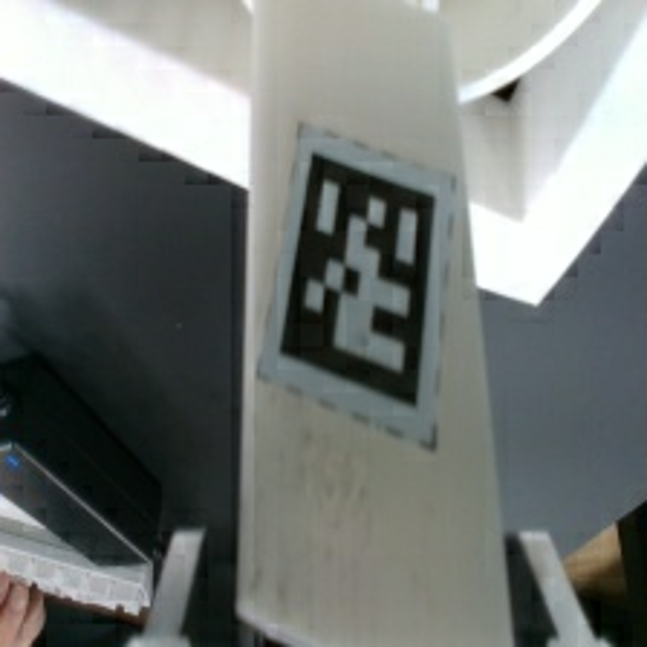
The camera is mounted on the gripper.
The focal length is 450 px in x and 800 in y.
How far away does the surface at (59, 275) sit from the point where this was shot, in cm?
About 21.9 centimetres.
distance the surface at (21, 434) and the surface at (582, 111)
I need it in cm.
About 27.1 centimetres.
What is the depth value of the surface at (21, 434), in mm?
About 246 millimetres.
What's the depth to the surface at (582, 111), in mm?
About 116 millimetres.
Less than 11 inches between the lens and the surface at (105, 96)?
Yes.
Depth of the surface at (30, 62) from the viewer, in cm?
About 11.9 centimetres.
